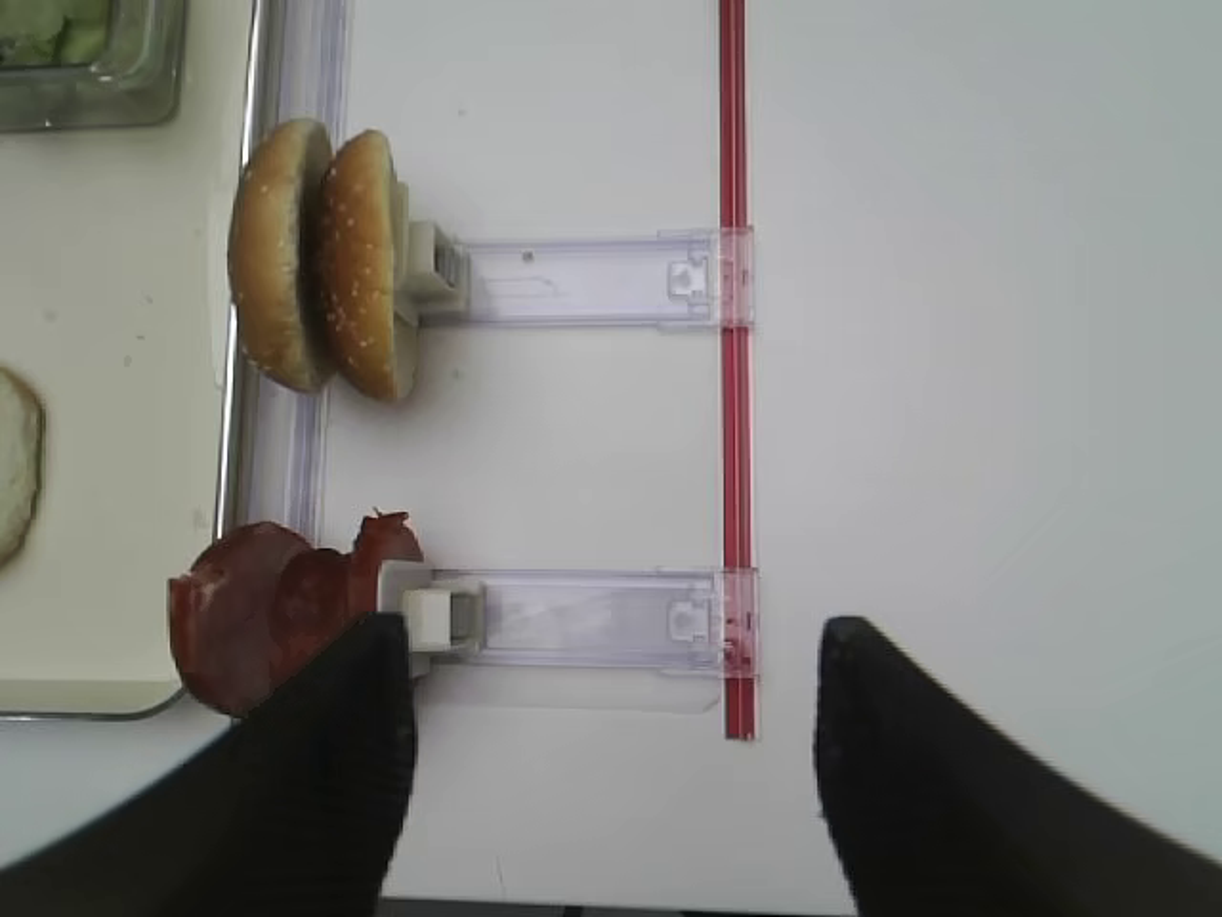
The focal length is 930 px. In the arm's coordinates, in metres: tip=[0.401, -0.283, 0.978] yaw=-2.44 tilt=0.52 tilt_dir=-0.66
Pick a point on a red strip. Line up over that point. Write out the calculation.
Red strip: at (736, 339)
Where the gripper would land: (681, 600)
Gap right in the image ≈ 0.021 m
Gap up in the image ≈ 0.098 m
Image right, in the arm's axes = (cos(yaw), sin(yaw)) = (cos(-2.44), sin(-2.44)) = (-0.764, -0.645)
Image up, in the arm's axes = (-sin(yaw), cos(yaw)) = (0.645, -0.764)
Move = gap right * image right + gap up * image up = 0.021 * (-0.764, -0.645) + 0.098 * (0.645, -0.764) = (0.047, -0.088) m
Target = tip + move = (0.401, -0.283) + (0.047, -0.088) = (0.448, -0.371) m
Distance to move = sqrt(0.047^2 + (-0.088)^2) = 0.100 m
Lined up already (within 0.02 m)? 0.100 >= 0.02, so no
